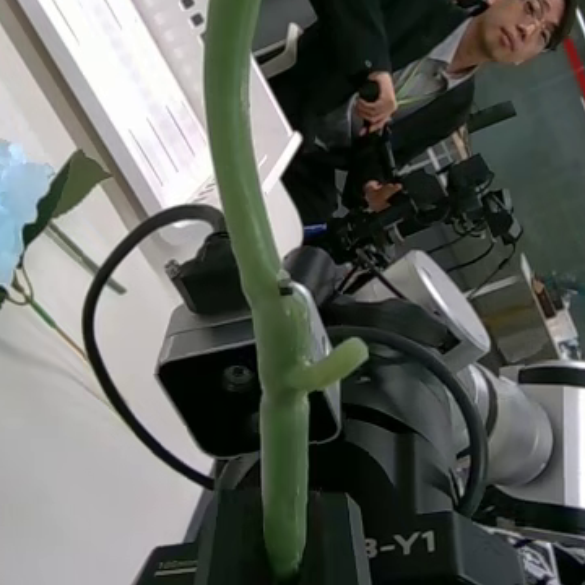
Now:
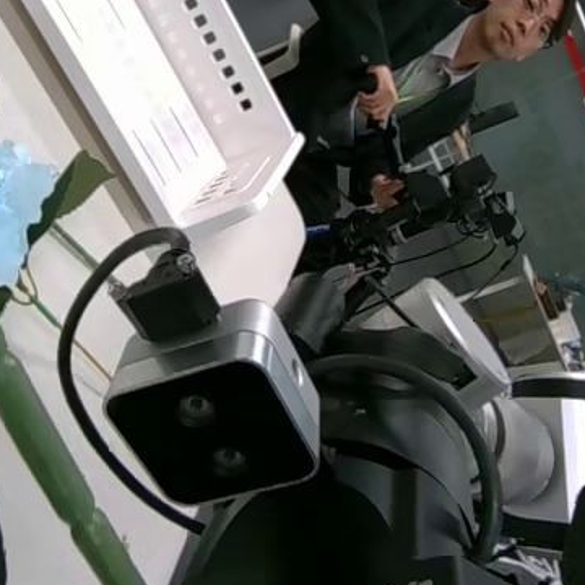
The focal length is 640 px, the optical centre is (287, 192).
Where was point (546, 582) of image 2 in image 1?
[544, 581]
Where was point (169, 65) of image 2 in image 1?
[166, 64]
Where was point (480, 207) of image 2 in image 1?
[477, 205]
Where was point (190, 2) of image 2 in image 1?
[187, 1]
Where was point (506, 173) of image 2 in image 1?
[503, 171]
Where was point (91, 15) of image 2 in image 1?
[87, 14]
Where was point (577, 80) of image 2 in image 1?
[574, 79]
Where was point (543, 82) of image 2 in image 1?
[540, 81]
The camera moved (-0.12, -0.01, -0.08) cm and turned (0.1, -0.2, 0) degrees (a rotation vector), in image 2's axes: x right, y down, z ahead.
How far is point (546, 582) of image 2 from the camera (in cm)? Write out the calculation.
Match in image 1: (544, 581)
Lens distortion: too large to triangulate
Estimated depth ≈ 133.9 cm
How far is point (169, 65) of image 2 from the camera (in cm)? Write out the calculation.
Match in image 1: (166, 64)
Lens distortion: small
Without the rotation = (166, 64) rotated by (-0.1, 0.2, 0) degrees = (168, 65)
Disparity in x = 168 - 169 = -1 px, too small to triangulate
Estimated depth ≈ 84.4 cm
